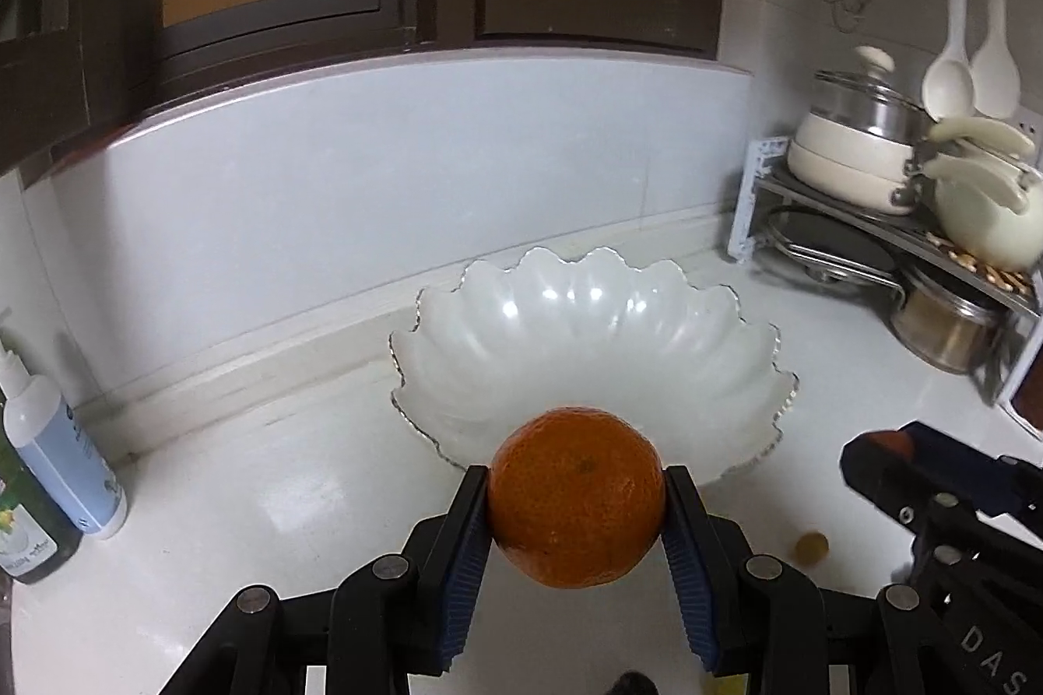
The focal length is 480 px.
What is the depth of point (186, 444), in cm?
30.3
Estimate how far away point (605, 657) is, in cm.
22.0
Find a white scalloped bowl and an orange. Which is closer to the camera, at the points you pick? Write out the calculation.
White scalloped bowl: at (544, 334), depth ≈ 42.7 cm
Orange: at (574, 492), depth ≈ 9.8 cm
Compare the depths: 9.8 < 42.7
Closer: orange
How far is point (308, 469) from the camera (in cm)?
30.5
